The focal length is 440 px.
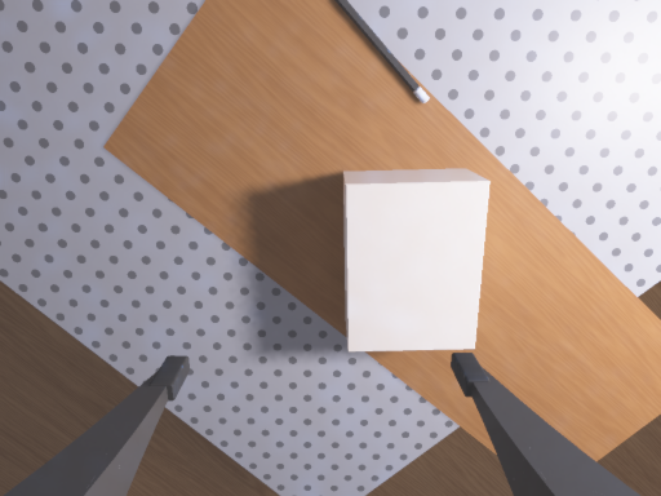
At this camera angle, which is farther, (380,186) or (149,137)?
(149,137)

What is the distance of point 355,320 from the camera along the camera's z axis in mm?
400

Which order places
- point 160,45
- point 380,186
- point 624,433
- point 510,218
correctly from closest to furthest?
1. point 380,186
2. point 160,45
3. point 510,218
4. point 624,433

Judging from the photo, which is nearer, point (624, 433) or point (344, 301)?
point (344, 301)

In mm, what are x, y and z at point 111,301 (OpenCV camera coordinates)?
(-232, 57, 472)

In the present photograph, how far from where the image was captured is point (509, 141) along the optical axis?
41.9 cm

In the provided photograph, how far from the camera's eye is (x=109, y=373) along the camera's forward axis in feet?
5.20

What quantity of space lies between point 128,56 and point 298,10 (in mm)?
157

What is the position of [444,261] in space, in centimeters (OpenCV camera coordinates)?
(9.8, 1.2, 38.2)

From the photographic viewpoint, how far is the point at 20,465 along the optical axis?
171.7cm

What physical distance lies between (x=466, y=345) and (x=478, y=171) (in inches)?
6.50

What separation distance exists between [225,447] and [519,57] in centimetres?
52.2

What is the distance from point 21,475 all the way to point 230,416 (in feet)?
5.81

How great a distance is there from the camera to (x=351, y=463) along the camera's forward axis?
21.29 inches

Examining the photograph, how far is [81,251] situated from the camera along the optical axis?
0.45m

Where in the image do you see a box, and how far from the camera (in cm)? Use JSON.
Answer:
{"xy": [413, 258], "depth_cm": 38.2}

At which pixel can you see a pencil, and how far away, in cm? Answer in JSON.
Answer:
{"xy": [382, 49], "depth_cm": 38.6}

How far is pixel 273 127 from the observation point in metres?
0.41

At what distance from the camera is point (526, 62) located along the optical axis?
0.40 metres
